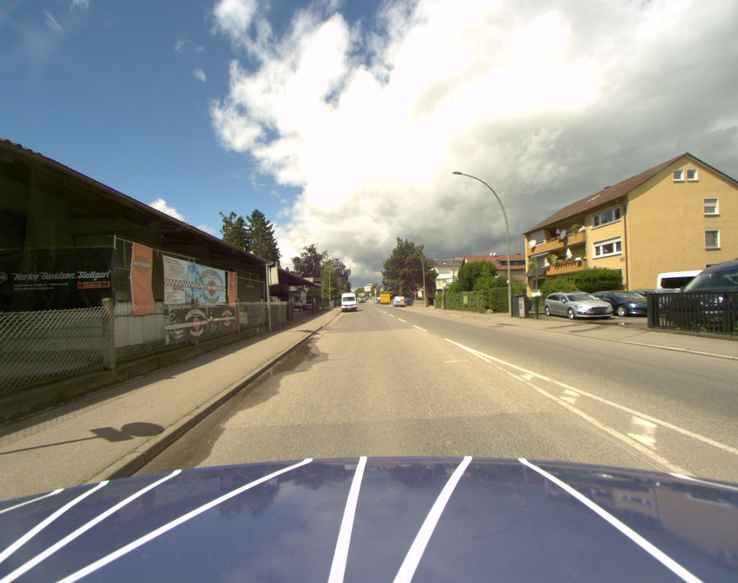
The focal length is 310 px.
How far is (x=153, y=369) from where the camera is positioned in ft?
21.2

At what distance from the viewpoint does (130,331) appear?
24.2 ft

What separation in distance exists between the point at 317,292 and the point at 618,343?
64973 millimetres

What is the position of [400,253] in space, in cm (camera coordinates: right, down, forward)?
(579, -688, 5802)

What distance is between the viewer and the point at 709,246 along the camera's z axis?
2605cm

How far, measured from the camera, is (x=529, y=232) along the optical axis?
38.7 metres

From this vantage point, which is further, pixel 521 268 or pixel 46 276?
pixel 521 268

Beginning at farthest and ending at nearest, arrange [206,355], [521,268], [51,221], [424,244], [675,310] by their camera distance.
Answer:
[521,268], [424,244], [675,310], [51,221], [206,355]

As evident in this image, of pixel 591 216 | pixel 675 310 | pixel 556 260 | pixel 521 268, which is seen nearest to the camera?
pixel 675 310

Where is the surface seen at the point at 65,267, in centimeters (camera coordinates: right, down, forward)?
(-668, -52, 669)

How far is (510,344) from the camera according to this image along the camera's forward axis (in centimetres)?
1042

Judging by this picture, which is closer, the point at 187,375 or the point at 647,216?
the point at 187,375

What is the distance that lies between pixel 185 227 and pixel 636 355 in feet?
46.7

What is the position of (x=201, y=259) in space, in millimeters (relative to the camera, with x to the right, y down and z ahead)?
(-10310, -1934, 18930)

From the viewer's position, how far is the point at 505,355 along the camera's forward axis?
8.46 m

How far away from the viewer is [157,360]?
7566mm

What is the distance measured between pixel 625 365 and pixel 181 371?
10.2 m

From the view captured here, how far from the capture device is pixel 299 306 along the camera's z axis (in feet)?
143

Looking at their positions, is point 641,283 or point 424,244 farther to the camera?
point 424,244

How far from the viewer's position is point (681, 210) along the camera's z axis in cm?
2587

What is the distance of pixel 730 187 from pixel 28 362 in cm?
4299

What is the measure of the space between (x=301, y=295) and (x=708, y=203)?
4235 centimetres

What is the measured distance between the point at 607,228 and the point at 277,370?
3175 centimetres
